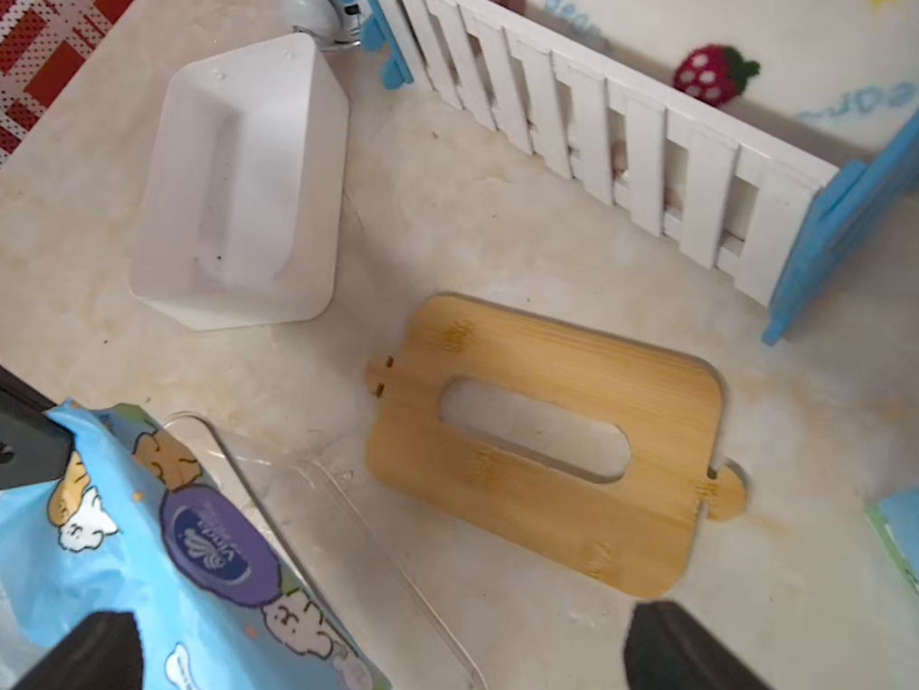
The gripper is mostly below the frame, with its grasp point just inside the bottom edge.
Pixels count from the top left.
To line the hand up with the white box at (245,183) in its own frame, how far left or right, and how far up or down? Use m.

You'd move 0.105 meters to the left and 0.042 meters down.

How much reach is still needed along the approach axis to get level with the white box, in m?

That'd be 0.400 meters.

